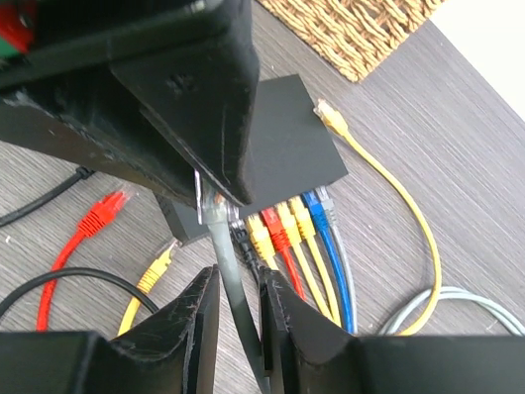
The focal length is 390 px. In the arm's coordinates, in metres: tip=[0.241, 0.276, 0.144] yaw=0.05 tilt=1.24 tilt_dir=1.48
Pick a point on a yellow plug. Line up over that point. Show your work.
Yellow plug: at (261, 239)
Going straight down, the gripper lands at: (168, 318)
Error right in the image ~ 0.060 m
Error up in the image ~ 0.060 m
Image right, in the arm's axes = (cos(yaw), sin(yaw)) = (cos(0.05), sin(0.05)) = (0.999, 0.050)
Image up, in the arm's axes = (-sin(yaw), cos(yaw)) = (-0.050, 0.999)
Move = error right * image right + error up * image up = 0.060 * (0.999, 0.050) + 0.060 * (-0.050, 0.999) = (0.057, 0.063) m
New position = tip + move = (0.241, 0.276) + (0.057, 0.063) = (0.298, 0.339) m
Length of the move = sqrt(0.057**2 + 0.063**2) = 0.085 m
Already lined up (within 0.02 m)? 0.085 >= 0.02, so no
